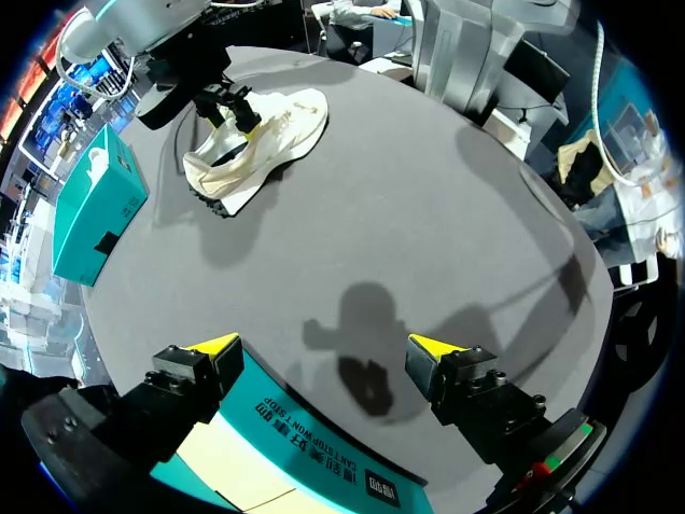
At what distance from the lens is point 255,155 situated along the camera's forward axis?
287 mm

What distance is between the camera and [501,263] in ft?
0.969

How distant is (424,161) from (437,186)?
0.055 meters

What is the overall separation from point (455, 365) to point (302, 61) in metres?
0.751

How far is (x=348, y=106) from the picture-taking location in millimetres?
399

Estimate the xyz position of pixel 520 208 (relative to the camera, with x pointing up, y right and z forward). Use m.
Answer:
(0.090, 0.332, 0.321)

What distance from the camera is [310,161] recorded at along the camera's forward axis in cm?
35.7

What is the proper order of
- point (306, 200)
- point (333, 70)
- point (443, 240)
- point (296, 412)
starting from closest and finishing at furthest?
point (296, 412) → point (443, 240) → point (306, 200) → point (333, 70)

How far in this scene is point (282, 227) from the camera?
323 millimetres

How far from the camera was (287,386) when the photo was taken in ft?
0.850

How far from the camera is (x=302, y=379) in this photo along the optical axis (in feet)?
0.860

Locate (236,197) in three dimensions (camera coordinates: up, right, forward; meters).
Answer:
(0.093, -0.165, 0.320)

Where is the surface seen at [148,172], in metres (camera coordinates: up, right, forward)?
(0.212, -0.484, 0.385)

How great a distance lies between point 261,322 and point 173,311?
0.540 feet

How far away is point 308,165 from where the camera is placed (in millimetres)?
355

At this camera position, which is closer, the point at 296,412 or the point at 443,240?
the point at 296,412

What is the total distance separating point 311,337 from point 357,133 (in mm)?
350

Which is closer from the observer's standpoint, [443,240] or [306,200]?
[443,240]

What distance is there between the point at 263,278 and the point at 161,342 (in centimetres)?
22.9

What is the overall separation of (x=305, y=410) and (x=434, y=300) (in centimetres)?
22.5

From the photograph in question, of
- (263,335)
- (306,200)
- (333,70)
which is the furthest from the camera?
(333,70)

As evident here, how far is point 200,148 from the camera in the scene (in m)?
0.268
